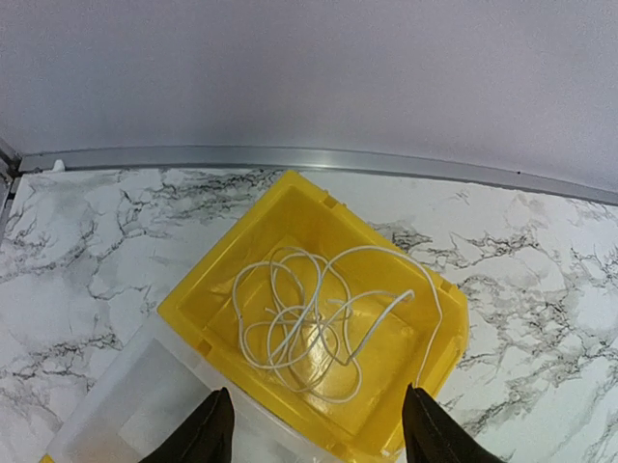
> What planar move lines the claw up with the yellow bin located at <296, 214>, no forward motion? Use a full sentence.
Centering the claw on the yellow bin located at <296, 214> means moving it 1.4 cm to the left and 0.9 cm up.
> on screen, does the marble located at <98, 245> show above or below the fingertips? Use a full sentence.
The marble located at <98, 245> appears above the fingertips in the picture.
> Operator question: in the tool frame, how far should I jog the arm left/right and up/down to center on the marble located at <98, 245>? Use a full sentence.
The in-plane displacement from the gripper axis to the marble located at <98, 245> amounts to 19.5 cm to the left and 2.2 cm down.
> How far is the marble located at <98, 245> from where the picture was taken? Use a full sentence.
From the viewpoint of this photo, the marble located at <98, 245> is 24.6 cm away.
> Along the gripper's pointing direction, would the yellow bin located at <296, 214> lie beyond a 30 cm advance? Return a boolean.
false
